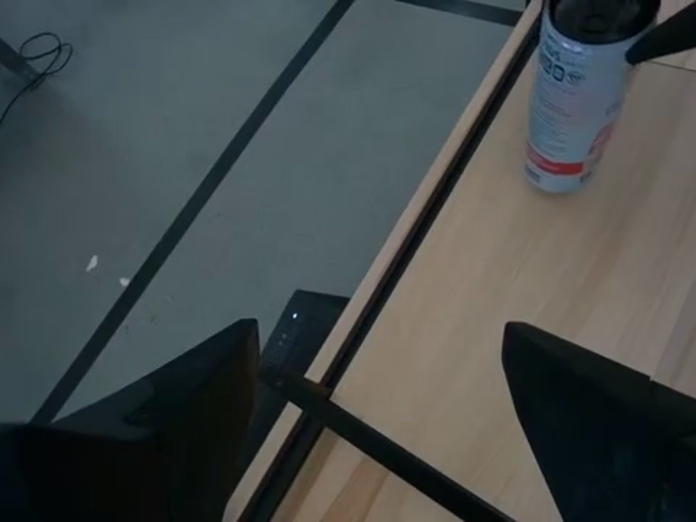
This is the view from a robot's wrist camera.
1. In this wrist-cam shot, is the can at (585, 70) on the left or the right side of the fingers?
right
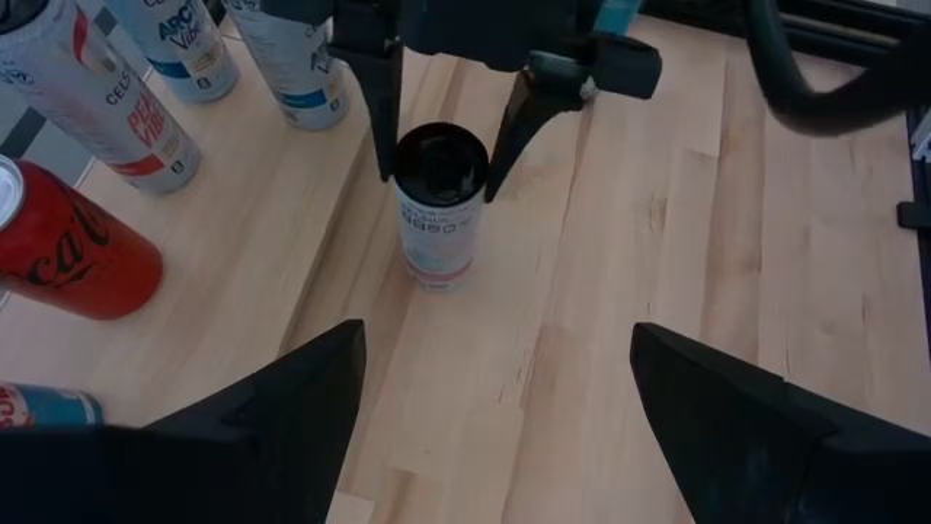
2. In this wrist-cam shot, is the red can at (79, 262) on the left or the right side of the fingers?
left
